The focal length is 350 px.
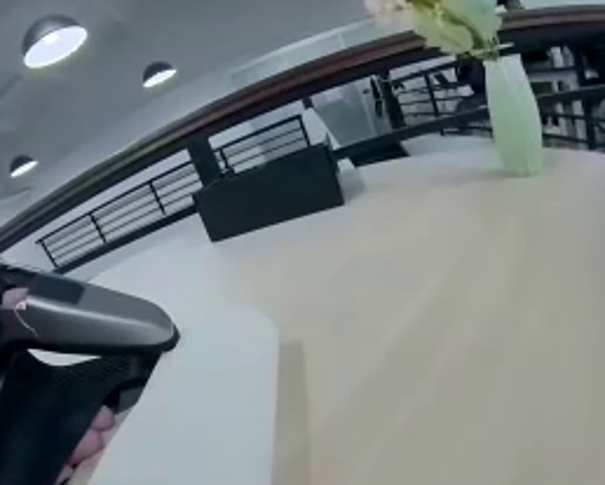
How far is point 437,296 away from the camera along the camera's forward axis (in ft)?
0.783

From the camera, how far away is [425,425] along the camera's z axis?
0.144m

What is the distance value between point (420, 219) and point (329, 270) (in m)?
0.120

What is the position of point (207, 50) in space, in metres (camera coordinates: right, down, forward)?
(-1.212, -2.962, 5.299)

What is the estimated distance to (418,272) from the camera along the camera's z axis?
276 mm

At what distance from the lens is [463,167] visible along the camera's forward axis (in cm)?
51.9

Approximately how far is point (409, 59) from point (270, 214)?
2.199ft

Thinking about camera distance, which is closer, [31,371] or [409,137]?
[31,371]

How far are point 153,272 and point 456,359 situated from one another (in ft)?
1.438

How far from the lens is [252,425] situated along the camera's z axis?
0.110 m

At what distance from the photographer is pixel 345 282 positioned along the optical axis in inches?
11.47

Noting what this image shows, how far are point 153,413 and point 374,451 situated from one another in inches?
3.66

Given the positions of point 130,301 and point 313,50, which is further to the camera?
point 313,50

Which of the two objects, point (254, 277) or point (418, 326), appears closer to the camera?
point (418, 326)

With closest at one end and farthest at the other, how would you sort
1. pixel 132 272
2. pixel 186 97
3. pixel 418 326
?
1. pixel 418 326
2. pixel 132 272
3. pixel 186 97

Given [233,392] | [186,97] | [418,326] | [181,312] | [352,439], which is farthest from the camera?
[186,97]

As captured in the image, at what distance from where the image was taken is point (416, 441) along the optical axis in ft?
0.448

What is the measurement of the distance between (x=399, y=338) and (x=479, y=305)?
2.12 inches

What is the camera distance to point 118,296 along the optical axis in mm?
154

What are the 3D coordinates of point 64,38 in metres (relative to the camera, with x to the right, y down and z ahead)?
(-1.500, -1.593, 2.137)

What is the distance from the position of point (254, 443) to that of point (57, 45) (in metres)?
3.041

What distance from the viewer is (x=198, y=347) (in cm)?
13.5

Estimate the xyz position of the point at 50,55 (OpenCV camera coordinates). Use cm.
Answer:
(-165.4, -152.6, 216.9)
